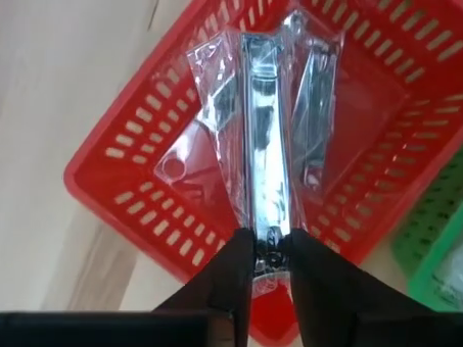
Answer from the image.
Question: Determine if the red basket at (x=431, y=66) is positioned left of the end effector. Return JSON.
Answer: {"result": false}

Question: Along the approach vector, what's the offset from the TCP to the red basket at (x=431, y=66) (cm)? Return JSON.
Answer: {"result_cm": 6.7}

